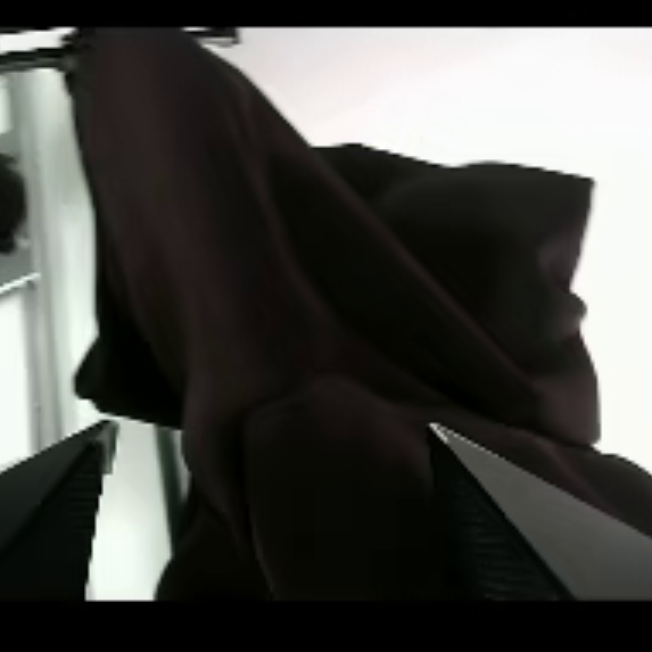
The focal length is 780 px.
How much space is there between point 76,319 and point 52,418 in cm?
9.3

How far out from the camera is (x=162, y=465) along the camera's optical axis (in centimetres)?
54.5

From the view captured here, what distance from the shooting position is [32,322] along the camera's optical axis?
645mm

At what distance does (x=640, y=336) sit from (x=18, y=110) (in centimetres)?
61.4

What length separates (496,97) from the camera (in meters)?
0.618

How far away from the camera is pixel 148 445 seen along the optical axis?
1.820ft

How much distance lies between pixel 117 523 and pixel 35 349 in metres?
0.179

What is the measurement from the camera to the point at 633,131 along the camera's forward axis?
0.564 meters

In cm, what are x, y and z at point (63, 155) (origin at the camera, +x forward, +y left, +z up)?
(74.4, 25.3, 16.5)

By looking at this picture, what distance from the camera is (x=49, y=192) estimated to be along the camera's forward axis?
72.0cm

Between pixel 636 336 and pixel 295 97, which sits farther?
pixel 295 97

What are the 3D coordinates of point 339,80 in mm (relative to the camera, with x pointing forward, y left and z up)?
(682, -11, 210)

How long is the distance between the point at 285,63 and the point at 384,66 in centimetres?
9.5

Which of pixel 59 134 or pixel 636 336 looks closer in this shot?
pixel 636 336

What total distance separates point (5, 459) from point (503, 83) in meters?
0.482

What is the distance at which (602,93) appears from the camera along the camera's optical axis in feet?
1.927

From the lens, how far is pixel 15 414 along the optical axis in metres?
0.602

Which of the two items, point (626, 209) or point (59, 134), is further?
point (59, 134)

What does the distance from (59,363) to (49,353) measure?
0.55 inches

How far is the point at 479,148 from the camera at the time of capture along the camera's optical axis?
1.974 feet

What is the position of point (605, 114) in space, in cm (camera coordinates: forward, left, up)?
(57.9, -19.7, 14.9)
